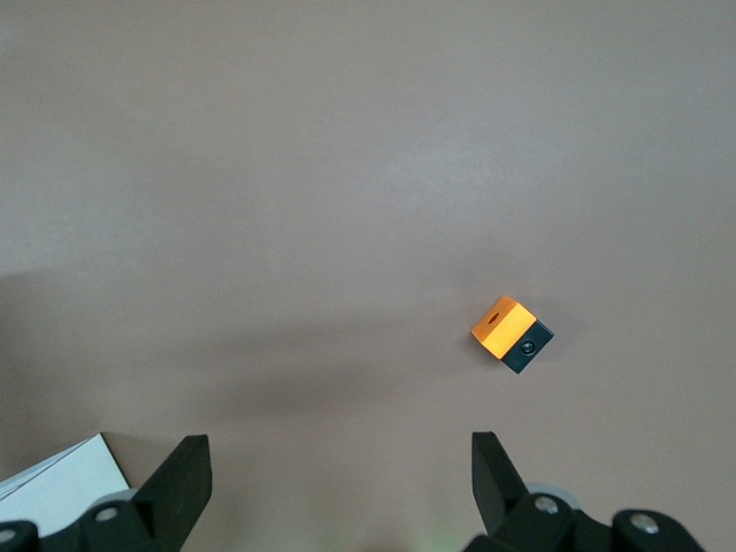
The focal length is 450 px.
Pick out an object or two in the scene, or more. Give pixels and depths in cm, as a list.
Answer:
- orange cube (512, 334): 57.2 cm

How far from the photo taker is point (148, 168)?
0.64 m

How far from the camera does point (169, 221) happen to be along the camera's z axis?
2.124 feet

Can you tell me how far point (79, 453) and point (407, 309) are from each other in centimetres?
50.3

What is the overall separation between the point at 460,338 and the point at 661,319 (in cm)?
29.1

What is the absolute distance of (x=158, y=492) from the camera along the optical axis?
0.12 meters

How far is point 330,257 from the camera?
2.114 ft

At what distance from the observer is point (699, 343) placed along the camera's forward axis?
2.095 ft

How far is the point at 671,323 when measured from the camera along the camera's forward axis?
2.090ft

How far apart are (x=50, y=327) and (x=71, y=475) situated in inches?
8.82

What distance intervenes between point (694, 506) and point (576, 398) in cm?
24.7

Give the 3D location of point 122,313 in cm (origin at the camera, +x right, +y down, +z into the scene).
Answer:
(-37.3, 5.3, 66.4)

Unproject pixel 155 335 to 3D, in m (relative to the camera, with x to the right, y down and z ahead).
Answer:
(-0.323, 0.086, 0.666)

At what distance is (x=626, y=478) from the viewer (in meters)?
0.66

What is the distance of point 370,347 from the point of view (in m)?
0.66

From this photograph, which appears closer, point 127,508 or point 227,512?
point 127,508

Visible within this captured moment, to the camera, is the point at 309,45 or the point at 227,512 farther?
the point at 227,512

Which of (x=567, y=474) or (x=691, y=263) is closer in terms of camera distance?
(x=691, y=263)
